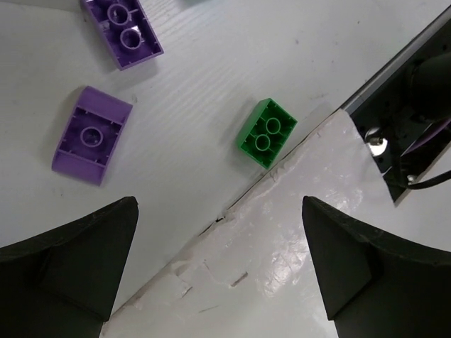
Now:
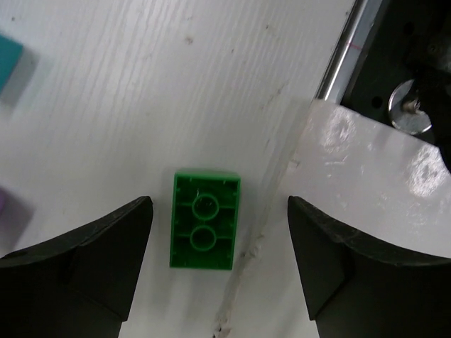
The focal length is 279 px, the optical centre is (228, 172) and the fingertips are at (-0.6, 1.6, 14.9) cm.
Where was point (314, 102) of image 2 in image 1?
[339, 110]
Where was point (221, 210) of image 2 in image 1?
[278, 133]
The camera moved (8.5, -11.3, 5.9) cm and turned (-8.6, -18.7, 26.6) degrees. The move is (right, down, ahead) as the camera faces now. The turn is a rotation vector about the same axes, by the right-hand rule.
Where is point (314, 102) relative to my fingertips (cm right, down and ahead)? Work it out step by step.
Match in image 1: (339, 110)
Lens distortion: small
With the camera's turn undone = (339, 110) rotated by (8.6, 18.7, -26.6) degrees = (408, -33)
Shift in y = -33 - 102 = -135 px
Pixels from centre = -33 - 172 = -205 px
Depth = (focal length * move down - pixels from centre * move ahead) / shift = (279 * (-11.3) - (-205) * 5.9) / (-135) = (-3152.7 - (-1209.5)) / (-135) = -1943.2 / (-135) = 14.4 cm
Right of the camera = (x - centre x) * depth / focal length = (314 - 228) * 14.4 / 279 = 4.4 cm
Down from the camera = (y - centre y) * depth / focal length = (102 - 172) * 14.4 / 279 = -3.6 cm
From the fingertips = (right, down, depth) - fingertips = (4.4, -3.6, 14.4) - (-0.6, 1.6, 14.9) = (5.0, -5.2, -0.5) cm
Between the fingers? no
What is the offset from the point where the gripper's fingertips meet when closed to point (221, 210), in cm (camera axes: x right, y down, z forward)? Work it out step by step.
Match in image 1: (278, 133)
Lens distortion: small
With the camera's turn undone = (278, 133) rotated by (8.6, 18.7, -26.6) degrees = (344, 39)
Shift in y = 39 - 210 = -171 px
Pixels from centre = 39 - 172 = -133 px
Depth = (focal length * move down - pixels from centre * move ahead) / shift = (279 * (-11.3) - (-133) * 5.9) / (-171) = (-3152.7 - (-784.7)) / (-171) = -2368 / (-171) = 13.8 cm
Right of the camera = (x - centre x) * depth / focal length = (221 - 228) * 13.8 / 279 = -0.3 cm
Down from the camera = (y - centre y) * depth / focal length = (210 - 172) * 13.8 / 279 = 1.9 cm
From the fingertips = (right, down, depth) - fingertips = (-0.3, 1.9, 13.8) - (-0.6, 1.6, 14.9) = (0.3, 0.3, -1.1) cm
Between the fingers? yes
